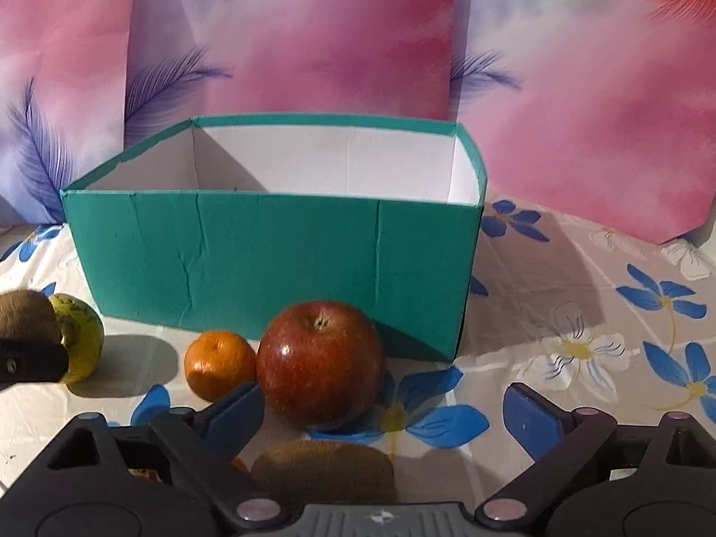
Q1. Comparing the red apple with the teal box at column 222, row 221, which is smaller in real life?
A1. red apple

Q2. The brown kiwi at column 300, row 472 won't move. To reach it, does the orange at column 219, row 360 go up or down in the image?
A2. down

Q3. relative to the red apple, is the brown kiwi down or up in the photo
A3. down

